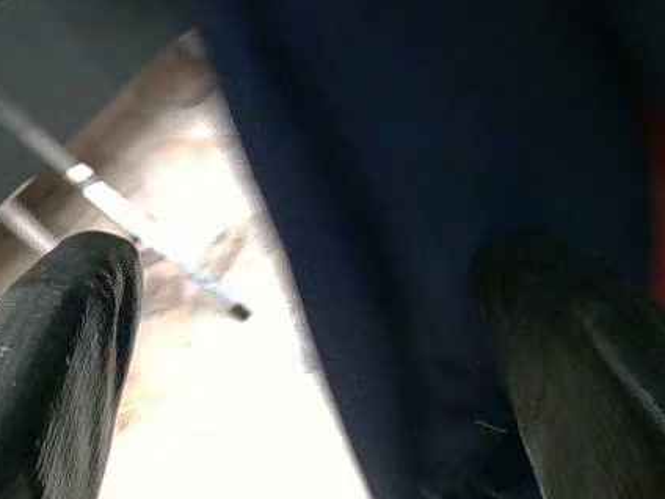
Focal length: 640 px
Q1. distance from camera to the spot at pixel (598, 313)?
1: 74mm 2: 53mm 3: 105mm 4: 37mm
A1. 1

Q2. Determine whether the spot at pixel (76, 349) or the spot at pixel (281, 485) is closer to the camera.
1: the spot at pixel (281, 485) 2: the spot at pixel (76, 349)
A2. 2

Q3. Depth of the spot at pixel (113, 356) from the viewer?
1: 54mm 2: 81mm
A3. 2

Q4. Estimate the distance between the camera and the spot at pixel (126, 284).
1: 87mm 2: 61mm
A4. 1

Q5. Taking 120mm as the threshold, is the spot at pixel (530, 346) beyond it from the camera?
1: Yes 2: No
A5. 2

Q6. How far from the camera would you say the spot at pixel (265, 477) is?
1: 897mm 2: 1821mm 3: 1278mm
A6. 1

Q7. Estimate the distance that separates the spot at pixel (265, 477) and the spot at pixel (530, 346).
1: 879mm 2: 1723mm
A7. 1

